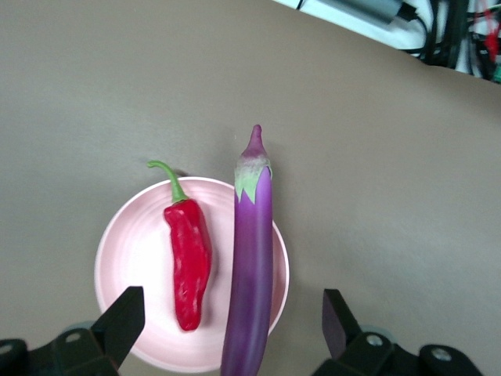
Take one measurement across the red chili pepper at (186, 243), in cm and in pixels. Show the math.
Physical size ≈ 15.2 cm
Endpoints: (173, 172), (200, 319)
Apparent size = √((200 - 173)² + (319 - 172)²) = 149 px
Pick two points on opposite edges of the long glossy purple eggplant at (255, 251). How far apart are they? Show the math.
Physical size ≈ 3.6 cm
Endpoints: (233, 250), (272, 252)
Apparent size = √((272 - 233)² + (252 - 250)²) = 39 px
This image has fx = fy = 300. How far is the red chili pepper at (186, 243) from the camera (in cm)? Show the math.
Depth = focal length · physical size / apparent size = 300 · 15.2 / 149 = 30.6 cm
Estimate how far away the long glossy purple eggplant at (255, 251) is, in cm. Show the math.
Depth = focal length · physical size / apparent size = 300 · 3.6 / 39 = 27.7 cm
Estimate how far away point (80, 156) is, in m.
0.339
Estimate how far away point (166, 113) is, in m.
0.341
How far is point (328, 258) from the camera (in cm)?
33.6
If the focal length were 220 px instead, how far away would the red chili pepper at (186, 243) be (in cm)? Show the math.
Depth = focal length · physical size / apparent size = 220 · 15.2 / 149 = 22.4 cm
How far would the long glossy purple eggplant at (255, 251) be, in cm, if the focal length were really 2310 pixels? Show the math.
Depth = focal length · physical size / apparent size = 2310 · 3.6 / 39 = 213.2 cm
